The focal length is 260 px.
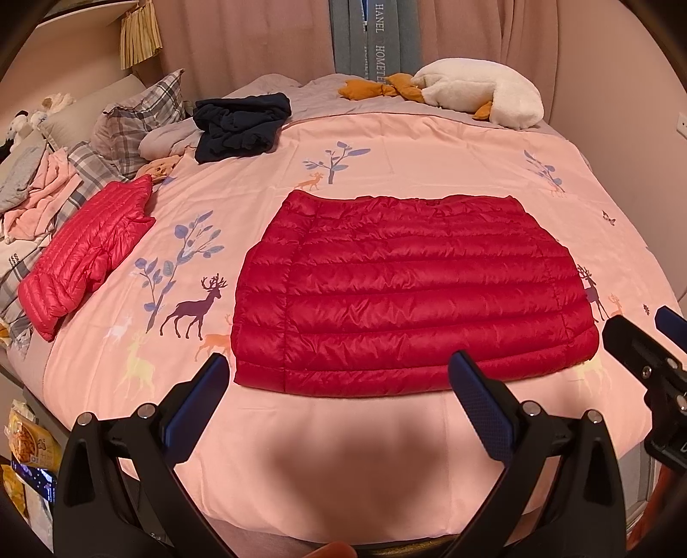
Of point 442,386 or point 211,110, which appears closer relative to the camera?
point 442,386

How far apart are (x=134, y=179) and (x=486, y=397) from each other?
1101 mm

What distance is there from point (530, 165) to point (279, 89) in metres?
1.184

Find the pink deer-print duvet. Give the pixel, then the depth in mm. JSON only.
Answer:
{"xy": [386, 155], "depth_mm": 603}

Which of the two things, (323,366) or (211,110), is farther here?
(211,110)

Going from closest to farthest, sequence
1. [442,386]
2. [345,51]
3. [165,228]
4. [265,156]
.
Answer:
1. [442,386]
2. [165,228]
3. [265,156]
4. [345,51]

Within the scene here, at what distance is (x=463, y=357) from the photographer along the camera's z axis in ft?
0.323

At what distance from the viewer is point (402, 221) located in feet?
0.947

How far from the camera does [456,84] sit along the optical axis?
2.096 ft

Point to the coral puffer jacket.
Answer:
[86, 253]

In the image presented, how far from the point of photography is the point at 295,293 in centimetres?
25.7

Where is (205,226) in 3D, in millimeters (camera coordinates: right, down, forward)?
(-271, -106, 472)

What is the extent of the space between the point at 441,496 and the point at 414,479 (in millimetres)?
34

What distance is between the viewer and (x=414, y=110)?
0.657m

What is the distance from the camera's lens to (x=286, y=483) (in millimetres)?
188

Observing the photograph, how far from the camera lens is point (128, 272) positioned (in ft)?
1.328

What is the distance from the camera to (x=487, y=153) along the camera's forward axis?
0.594 meters

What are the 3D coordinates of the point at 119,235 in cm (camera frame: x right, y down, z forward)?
(-49.3, -10.0, 43.0)

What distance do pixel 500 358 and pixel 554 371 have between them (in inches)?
4.51
